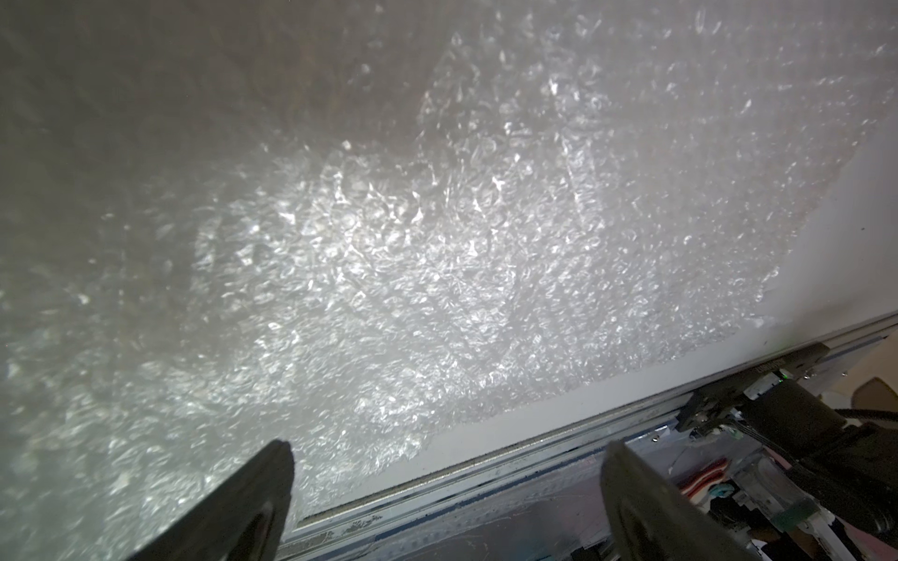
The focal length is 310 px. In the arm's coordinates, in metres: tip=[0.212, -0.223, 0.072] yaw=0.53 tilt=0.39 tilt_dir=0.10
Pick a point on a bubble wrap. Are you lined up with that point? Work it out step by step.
Bubble wrap: at (357, 223)
Where the gripper would land: (402, 324)
Offset right in the picture: about -0.011 m
Offset up in the picture: about 0.050 m
Picture right, in the arm's axes = (cos(yaw), sin(yaw)) = (cos(0.53), sin(0.53)) = (0.863, 0.506)
Picture up, in the arm's axes = (-sin(yaw), cos(yaw)) = (-0.506, 0.863)
Move = offset right * picture right + offset up * picture up = -0.011 * (0.863, 0.506) + 0.050 * (-0.506, 0.863) = (-0.035, 0.038) m
Goal = tip + move = (0.212, -0.223) + (-0.035, 0.038) = (0.177, -0.185) m
Length of the move = sqrt((-0.035)^2 + 0.038^2) = 0.052 m
Lined up (within 0.02 m)? 0.052 >= 0.02, so no
